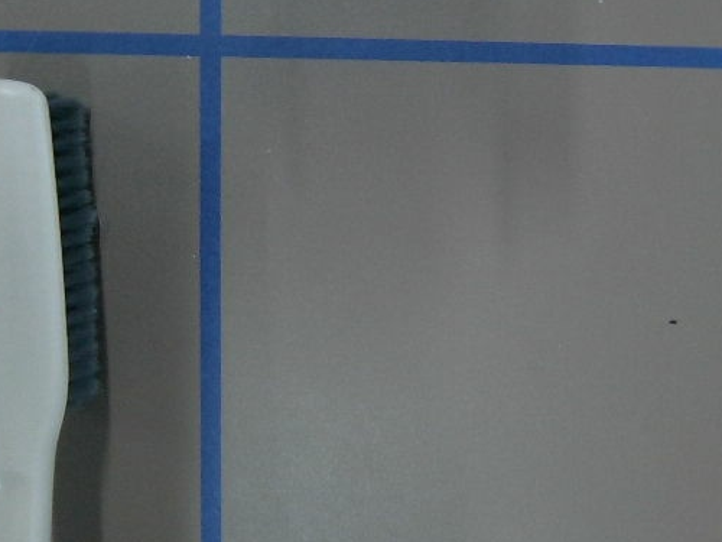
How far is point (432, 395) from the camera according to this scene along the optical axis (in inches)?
13.19

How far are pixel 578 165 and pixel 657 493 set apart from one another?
0.174 metres

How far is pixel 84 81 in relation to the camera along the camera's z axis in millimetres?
318

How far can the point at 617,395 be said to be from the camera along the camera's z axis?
0.338 metres

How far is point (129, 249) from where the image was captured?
0.325 meters

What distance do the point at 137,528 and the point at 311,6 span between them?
0.269 metres

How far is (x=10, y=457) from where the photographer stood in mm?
271

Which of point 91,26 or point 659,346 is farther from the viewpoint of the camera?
point 659,346

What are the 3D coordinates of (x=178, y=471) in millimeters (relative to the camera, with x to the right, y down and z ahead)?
(-91, 100, 334)

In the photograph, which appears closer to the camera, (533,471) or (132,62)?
(132,62)

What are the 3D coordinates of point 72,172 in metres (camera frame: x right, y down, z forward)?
(-0.132, -0.045, 0.309)

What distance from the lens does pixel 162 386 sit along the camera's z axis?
0.331 m

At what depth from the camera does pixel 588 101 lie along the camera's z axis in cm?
32.6

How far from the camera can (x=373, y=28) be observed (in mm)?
320

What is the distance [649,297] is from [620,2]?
0.479ft

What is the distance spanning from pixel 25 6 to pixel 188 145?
3.86 inches

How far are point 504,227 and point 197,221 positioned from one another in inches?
5.93

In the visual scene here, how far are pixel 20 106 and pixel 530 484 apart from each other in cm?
29.1

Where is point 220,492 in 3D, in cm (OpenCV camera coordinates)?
(-7.0, 11.0, 33.6)

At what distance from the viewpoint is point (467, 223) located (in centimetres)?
32.9
